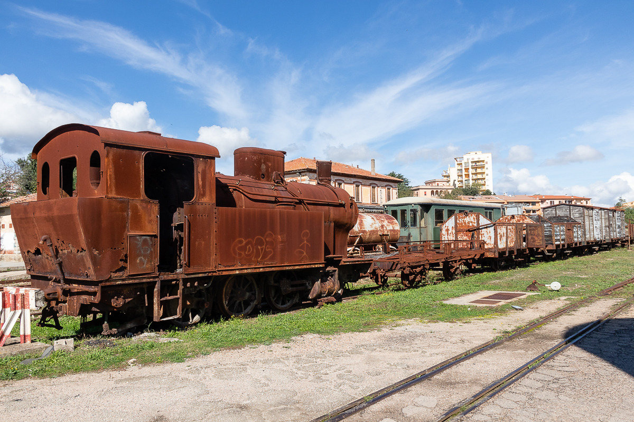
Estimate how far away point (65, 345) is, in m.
6.242
